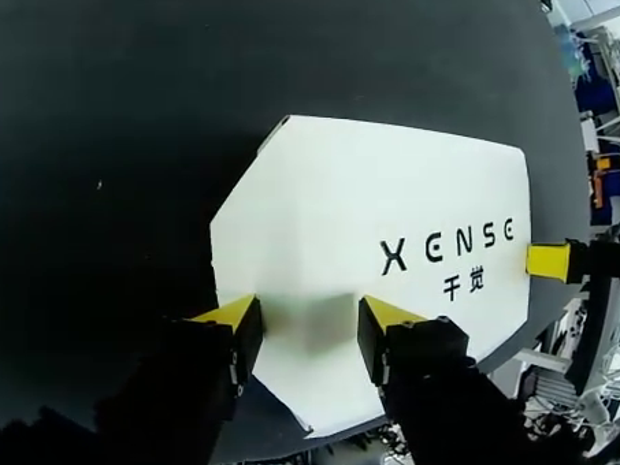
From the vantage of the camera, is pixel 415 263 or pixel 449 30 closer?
pixel 415 263

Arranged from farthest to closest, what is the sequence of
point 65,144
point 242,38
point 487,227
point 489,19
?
point 489,19
point 487,227
point 242,38
point 65,144

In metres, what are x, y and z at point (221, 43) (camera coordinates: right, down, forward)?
(-0.050, -0.103, 0.129)

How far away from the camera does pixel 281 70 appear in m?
0.143

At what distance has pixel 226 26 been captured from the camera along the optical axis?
0.129 metres

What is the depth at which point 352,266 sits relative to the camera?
11.5 cm

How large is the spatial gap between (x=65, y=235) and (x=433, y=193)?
0.611 feet

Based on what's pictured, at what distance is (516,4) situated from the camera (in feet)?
0.924

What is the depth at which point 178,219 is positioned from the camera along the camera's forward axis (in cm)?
12.9

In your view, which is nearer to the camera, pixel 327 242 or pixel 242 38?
pixel 327 242

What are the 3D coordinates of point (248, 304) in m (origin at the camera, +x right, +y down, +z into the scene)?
(-0.022, 0.027, 0.102)

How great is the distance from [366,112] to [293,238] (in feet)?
0.337

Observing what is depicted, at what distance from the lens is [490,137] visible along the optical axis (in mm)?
216

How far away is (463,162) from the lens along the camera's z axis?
0.144 m

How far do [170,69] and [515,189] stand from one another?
0.261 metres

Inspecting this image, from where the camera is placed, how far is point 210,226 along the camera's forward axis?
0.134 metres

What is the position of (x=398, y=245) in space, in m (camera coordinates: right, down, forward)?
(0.039, 0.006, 0.124)

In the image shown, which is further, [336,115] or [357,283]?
[336,115]

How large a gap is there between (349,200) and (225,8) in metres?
0.136

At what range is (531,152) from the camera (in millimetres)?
253

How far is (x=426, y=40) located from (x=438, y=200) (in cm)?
15.2

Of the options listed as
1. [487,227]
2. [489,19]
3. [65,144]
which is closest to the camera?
[65,144]

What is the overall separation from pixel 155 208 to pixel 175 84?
0.212ft
